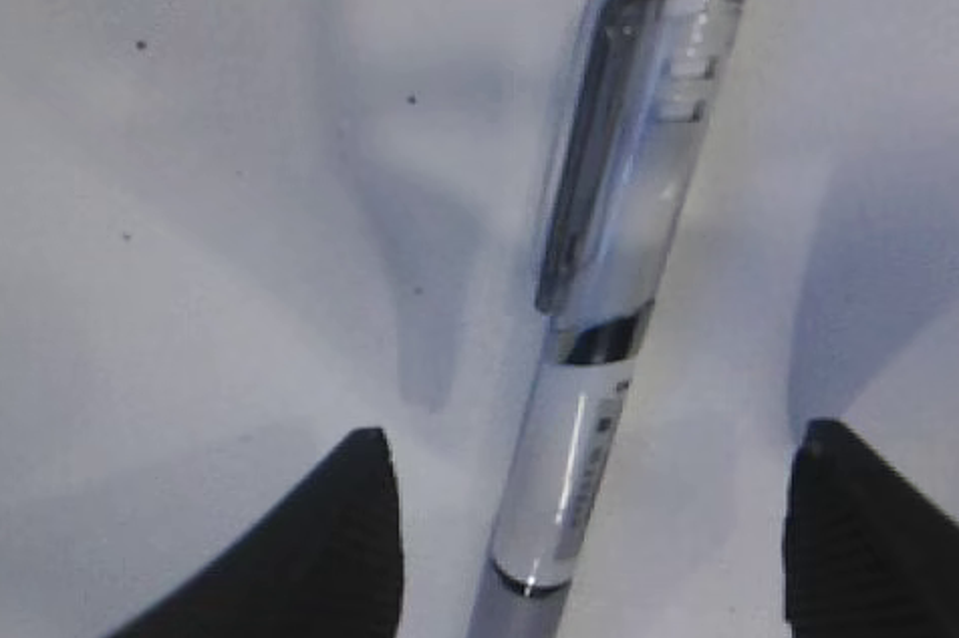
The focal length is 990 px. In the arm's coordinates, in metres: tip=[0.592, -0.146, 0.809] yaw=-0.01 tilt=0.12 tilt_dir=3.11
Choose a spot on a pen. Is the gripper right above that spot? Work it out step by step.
Pen: pixel (621, 286)
Spot straight below the gripper: (587, 433)
Error right in the picture ≈ 0.004 m
Error up in the picture ≈ 0.020 m
Picture right, in the arm's axes = (cos(yaw), sin(yaw)) = (cos(-0.01), sin(-0.01)) = (1.000, -0.010)
Picture up, in the arm's axes = (-sin(yaw), cos(yaw)) = (0.010, 1.000)
Move = error right * picture right + error up * picture up = 0.004 * (1.000, -0.010) + 0.020 * (0.010, 1.000) = (0.004, 0.020) m
New position = tip + move = (0.592, -0.146) + (0.004, 0.020) = (0.596, -0.126) m
Length of the move = sqrt(0.004^2 + 0.020^2) = 0.02040 m
Lined up (within 0.02 m)? 0.02040 >= 0.02, so no
